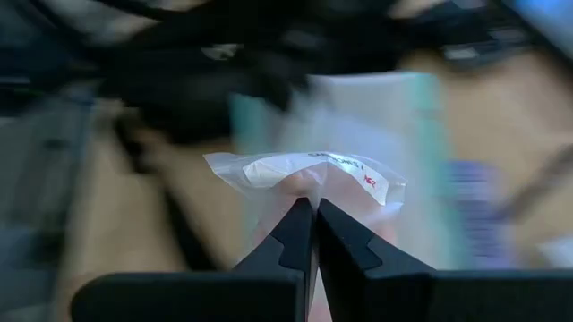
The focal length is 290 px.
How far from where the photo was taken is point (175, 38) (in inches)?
19.62

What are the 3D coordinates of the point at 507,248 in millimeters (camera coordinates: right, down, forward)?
(222, 87, 289)

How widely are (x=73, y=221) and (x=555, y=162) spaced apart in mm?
680

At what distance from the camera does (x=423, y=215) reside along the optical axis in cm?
32.7

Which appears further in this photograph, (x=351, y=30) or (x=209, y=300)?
(x=351, y=30)

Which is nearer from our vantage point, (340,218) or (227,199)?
(340,218)

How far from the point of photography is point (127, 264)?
0.41 m

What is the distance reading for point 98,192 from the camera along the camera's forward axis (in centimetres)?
49.6

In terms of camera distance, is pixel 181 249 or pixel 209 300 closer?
pixel 209 300

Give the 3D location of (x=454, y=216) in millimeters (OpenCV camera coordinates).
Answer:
(185, 59, 318)

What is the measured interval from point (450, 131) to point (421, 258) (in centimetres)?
16.7

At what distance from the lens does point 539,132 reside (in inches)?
13.10

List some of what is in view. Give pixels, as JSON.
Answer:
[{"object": "small clear plastic bag", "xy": [308, 174]}]

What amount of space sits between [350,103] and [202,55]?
0.26 meters

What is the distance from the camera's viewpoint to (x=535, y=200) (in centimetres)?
30.2

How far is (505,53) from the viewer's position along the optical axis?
0.37 metres

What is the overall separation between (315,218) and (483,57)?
0.41 m

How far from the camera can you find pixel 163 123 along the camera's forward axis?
484 mm
